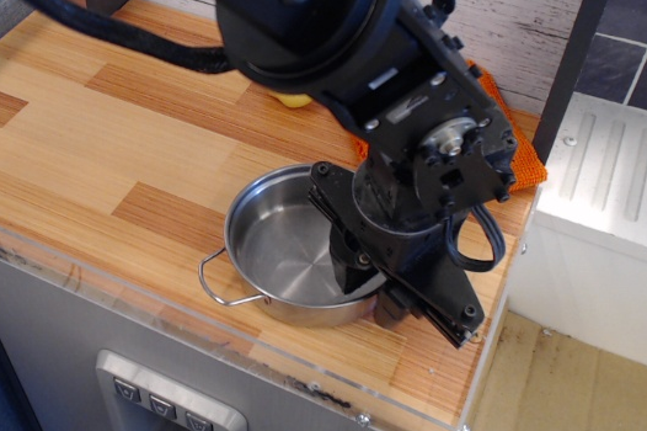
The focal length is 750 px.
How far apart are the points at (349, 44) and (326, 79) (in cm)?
1.0
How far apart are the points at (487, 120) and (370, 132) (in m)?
0.044
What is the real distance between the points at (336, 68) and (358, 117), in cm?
4.8
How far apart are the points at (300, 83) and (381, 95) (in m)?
0.045
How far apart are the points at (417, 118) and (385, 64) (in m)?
0.025
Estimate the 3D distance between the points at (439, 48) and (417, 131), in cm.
3.1
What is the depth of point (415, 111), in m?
0.215
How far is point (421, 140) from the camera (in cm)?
22.9
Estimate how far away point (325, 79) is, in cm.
17.5
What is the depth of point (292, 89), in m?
0.179
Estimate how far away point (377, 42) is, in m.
0.173
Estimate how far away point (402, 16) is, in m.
0.190
